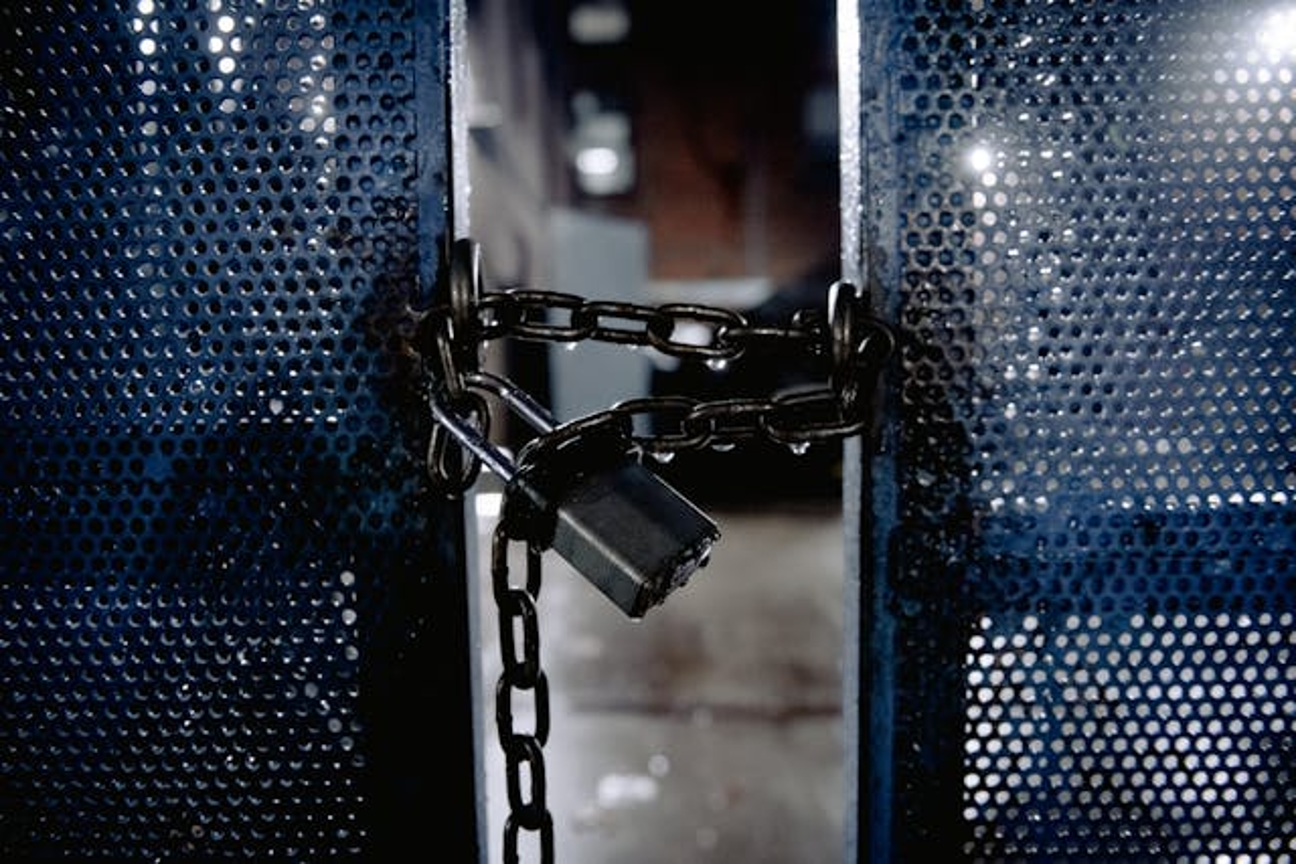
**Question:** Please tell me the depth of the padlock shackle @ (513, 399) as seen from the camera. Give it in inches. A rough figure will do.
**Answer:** 16 inches

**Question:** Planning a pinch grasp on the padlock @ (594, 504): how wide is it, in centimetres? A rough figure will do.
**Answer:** 6 centimetres

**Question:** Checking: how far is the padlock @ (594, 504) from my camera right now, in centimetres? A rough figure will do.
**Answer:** 38 centimetres

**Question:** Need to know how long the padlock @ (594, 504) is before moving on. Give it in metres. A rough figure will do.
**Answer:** 0.13 metres

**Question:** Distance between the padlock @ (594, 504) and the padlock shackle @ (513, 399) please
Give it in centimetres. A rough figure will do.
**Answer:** 6 centimetres

